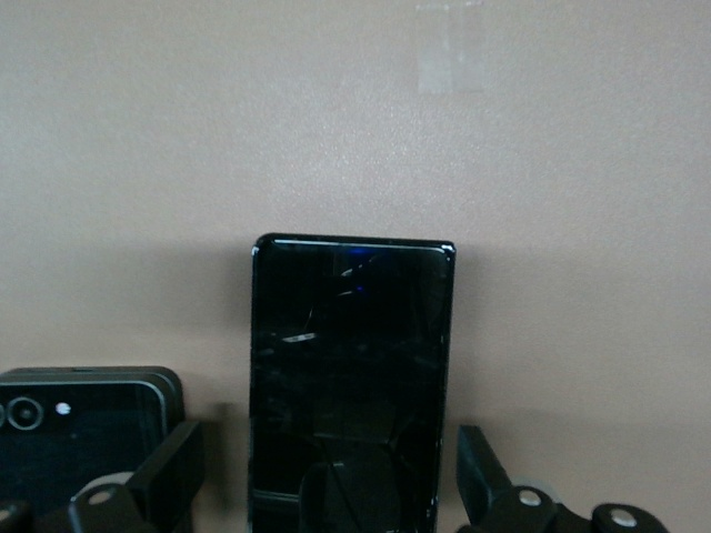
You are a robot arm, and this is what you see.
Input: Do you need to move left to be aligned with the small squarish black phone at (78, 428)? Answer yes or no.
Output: Yes.
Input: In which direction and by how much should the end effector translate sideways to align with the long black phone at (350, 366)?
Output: Right 7 millimetres.
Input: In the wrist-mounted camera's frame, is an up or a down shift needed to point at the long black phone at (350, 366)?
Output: Up.
